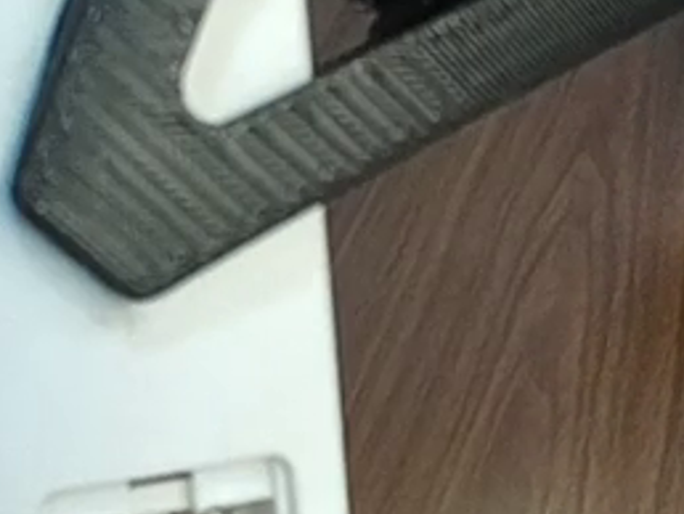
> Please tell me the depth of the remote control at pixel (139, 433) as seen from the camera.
7 centimetres
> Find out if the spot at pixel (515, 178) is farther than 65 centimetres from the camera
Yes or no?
no
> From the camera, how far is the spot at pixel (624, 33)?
8 centimetres
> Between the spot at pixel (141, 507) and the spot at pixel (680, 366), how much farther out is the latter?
28 centimetres
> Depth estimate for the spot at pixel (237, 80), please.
7 centimetres
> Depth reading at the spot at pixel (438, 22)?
8 centimetres
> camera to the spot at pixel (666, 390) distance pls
34 centimetres
